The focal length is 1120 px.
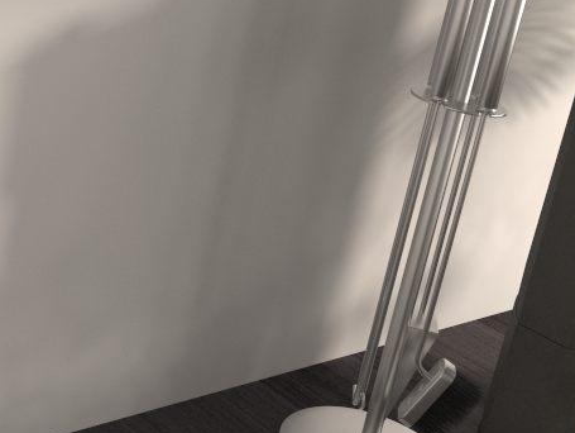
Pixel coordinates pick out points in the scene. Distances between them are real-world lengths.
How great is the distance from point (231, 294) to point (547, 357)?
726 mm

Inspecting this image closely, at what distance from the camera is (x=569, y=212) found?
8.47 ft

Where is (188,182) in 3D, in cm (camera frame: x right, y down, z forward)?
(-21, -7, 240)

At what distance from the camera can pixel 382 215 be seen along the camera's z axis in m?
2.99

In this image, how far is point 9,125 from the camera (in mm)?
1990

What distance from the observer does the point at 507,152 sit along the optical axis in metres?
3.34

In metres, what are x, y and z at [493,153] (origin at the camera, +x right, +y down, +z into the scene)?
(0.58, -0.18, 3.28)

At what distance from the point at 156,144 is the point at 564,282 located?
0.98 meters

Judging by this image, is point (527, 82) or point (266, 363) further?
point (527, 82)

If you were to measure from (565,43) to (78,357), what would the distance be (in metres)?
1.78

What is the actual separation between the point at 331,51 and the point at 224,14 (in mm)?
378

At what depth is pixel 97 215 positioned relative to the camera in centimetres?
224

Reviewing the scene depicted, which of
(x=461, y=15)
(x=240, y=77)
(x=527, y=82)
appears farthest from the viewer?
(x=527, y=82)

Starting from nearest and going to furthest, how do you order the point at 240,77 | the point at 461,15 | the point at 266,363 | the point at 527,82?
the point at 461,15, the point at 240,77, the point at 266,363, the point at 527,82

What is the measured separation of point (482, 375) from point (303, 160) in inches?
36.3

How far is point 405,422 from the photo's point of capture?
8.22ft

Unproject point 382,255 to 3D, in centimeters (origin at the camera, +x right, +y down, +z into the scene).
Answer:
(25, 10, 306)

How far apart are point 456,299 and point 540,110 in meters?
0.61

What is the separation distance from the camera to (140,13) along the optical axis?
83.3 inches

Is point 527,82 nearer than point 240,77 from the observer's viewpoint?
No

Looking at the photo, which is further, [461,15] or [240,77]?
[240,77]

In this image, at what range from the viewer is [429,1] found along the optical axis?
2.78 metres

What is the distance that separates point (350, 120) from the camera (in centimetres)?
273
